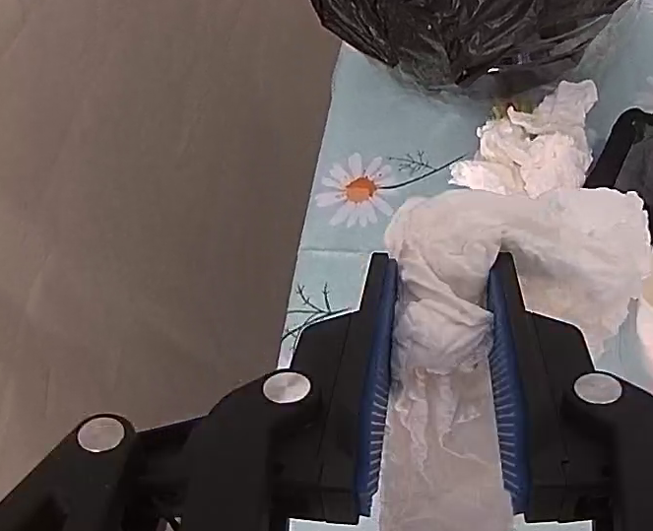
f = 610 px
Relative to the camera, the point at column 276, row 252 sits at a depth of 0.872 m.
In this image, the depth of the long white tissue seen at column 438, row 340 is roughly 0.114 m.
The Euclidean distance from the long white tissue seen at column 438, row 340 to the black container seen at column 644, row 157 measures 0.266 m.
Measured from the camera, the black container seen at column 644, row 157 is 0.313 m away.
The point at column 633, row 75 lies at a distance from the point at column 575, row 65 of about 0.063 m.
Checking the point at column 143, row 138 against the point at column 41, row 20, the farther from the camera turns out to be the point at column 143, row 138.
The point at column 199, row 322 lies at roughly 0.691 m from the camera.
